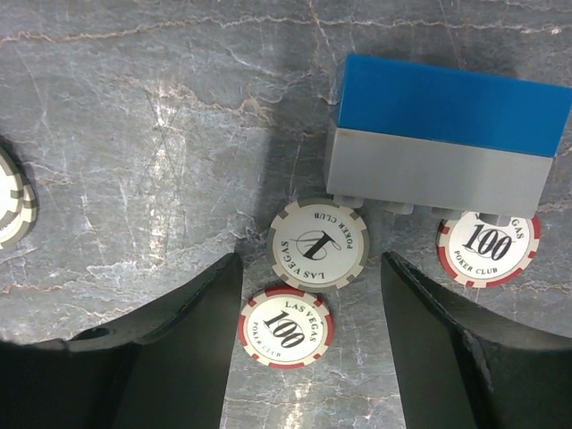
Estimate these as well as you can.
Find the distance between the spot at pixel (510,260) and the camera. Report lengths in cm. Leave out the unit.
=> 15
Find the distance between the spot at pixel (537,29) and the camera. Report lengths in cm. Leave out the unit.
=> 12
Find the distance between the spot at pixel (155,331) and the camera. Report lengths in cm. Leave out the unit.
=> 8
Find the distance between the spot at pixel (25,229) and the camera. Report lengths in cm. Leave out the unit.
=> 15
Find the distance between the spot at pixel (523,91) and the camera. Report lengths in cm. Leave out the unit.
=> 10
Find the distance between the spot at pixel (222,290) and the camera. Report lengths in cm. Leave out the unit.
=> 12
